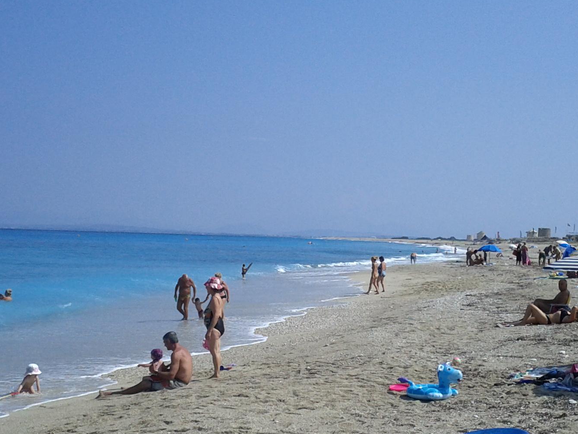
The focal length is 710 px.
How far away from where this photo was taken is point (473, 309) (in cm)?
1859

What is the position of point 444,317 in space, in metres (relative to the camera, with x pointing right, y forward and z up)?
(3.70, 16.77, -2.42)

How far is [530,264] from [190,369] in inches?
1478

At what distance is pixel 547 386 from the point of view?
28.1ft

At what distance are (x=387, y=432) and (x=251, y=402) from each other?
2020mm

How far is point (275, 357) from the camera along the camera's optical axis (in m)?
12.6

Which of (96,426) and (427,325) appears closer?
(96,426)

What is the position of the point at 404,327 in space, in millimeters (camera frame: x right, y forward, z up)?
(2447, 14965, -2365)

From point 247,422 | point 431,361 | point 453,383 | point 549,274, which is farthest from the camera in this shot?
point 549,274

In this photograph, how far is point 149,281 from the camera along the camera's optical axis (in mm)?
35632

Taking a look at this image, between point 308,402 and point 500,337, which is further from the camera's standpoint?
point 500,337

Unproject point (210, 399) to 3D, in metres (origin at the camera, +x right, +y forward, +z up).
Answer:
(-0.99, 8.85, -2.30)

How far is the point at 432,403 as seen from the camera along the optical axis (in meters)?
8.33

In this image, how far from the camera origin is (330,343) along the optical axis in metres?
13.8

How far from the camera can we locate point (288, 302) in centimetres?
2530

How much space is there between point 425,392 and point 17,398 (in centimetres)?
574

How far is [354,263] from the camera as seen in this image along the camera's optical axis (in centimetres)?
6198

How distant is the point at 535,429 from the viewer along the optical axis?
6972 mm

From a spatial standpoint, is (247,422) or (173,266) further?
(173,266)

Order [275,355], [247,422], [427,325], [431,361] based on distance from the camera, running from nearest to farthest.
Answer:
[247,422]
[431,361]
[275,355]
[427,325]

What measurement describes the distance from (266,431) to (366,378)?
285 centimetres

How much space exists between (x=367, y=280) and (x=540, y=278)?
9.92 meters

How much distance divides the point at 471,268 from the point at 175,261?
2676 centimetres
